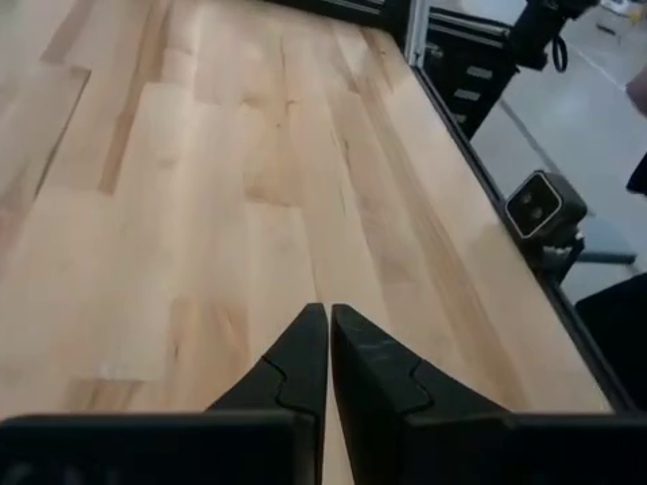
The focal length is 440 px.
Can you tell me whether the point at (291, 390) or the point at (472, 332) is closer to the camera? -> point at (291, 390)
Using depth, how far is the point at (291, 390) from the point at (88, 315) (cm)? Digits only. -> 19.1
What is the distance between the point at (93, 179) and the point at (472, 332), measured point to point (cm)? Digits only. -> 27.2
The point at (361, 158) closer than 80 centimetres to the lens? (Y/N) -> Y
